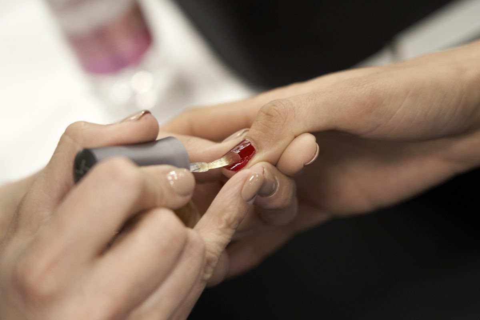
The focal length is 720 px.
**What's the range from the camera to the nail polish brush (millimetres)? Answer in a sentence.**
That's 273 mm.

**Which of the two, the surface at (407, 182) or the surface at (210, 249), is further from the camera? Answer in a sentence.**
The surface at (407, 182) lies farther out.

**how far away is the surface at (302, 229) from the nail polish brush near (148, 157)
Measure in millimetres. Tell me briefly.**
153 mm

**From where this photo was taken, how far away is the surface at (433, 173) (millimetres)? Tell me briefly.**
Approximately 375 mm.

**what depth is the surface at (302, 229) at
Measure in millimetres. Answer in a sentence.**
I'd estimate 403 mm.

